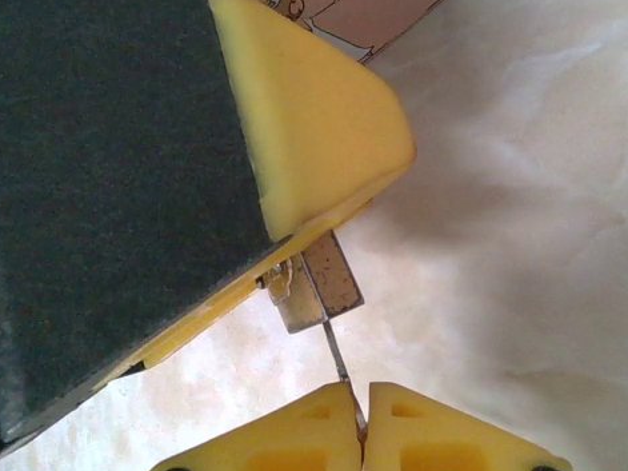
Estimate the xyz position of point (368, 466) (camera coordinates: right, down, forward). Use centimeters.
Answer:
(0.7, 2.8, 6.5)

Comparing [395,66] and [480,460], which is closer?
[480,460]

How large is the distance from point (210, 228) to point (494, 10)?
0.091 m

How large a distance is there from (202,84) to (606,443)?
0.292 feet

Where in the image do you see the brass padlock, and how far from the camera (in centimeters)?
(322, 288), 9.4 centimeters

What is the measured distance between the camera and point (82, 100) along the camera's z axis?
66 mm

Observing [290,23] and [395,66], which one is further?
[395,66]

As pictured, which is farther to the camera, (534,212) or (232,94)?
(534,212)

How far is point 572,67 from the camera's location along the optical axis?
10.1 cm

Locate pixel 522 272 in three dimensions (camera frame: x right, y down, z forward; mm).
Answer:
(43, 8, 105)

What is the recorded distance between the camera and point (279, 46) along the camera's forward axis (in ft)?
0.244

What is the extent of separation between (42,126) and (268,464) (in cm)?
5.2

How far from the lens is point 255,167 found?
0.069m

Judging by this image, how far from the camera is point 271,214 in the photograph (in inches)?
2.71

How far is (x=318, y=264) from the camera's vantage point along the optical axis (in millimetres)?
95

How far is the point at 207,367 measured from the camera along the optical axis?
0.630 feet

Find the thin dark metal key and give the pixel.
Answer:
(338, 358)

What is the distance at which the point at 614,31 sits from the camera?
96mm
